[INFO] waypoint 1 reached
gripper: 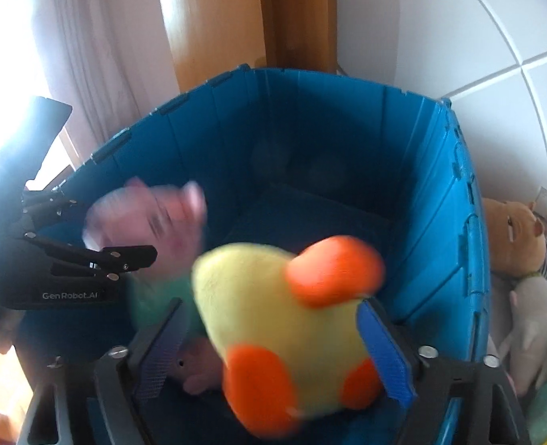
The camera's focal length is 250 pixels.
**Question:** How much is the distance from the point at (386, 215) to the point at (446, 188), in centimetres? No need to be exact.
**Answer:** 34 cm

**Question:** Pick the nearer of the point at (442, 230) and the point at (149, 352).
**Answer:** the point at (149, 352)

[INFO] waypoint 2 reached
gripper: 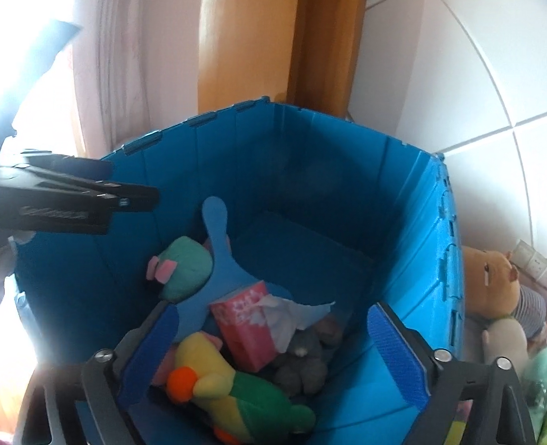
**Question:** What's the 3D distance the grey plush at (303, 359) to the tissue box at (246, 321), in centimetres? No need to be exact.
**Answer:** 11 cm

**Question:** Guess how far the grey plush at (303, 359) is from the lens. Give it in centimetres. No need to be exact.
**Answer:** 33 cm

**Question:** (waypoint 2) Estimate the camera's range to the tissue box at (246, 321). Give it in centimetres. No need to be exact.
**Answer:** 31 cm

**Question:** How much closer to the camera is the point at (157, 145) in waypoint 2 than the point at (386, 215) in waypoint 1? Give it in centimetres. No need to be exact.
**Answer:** 22 cm

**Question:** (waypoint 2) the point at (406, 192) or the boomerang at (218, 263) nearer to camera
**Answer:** the boomerang at (218, 263)

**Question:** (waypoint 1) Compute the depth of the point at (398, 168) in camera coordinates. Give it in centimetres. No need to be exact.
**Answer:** 44 cm

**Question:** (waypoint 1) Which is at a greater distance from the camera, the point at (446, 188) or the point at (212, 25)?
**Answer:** the point at (212, 25)

